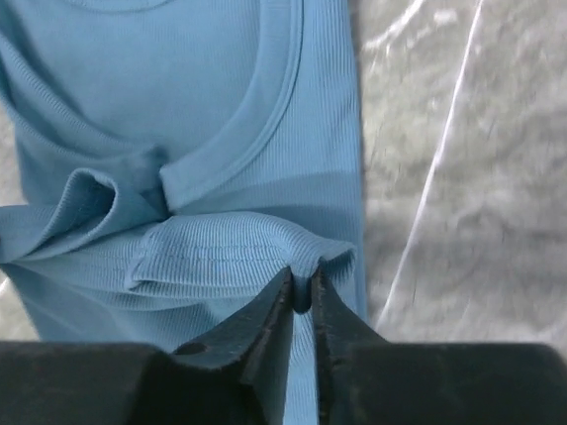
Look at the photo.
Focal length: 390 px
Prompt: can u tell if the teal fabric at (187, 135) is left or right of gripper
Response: Confirmed: left.

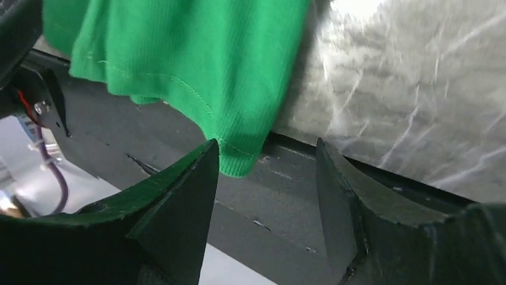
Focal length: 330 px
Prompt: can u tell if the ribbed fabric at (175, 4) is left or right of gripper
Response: Confirmed: left.

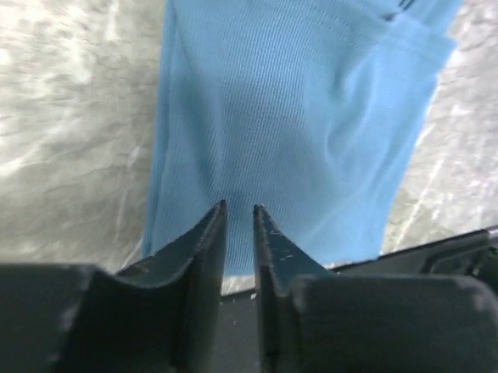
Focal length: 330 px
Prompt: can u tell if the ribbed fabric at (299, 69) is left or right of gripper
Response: Confirmed: right.

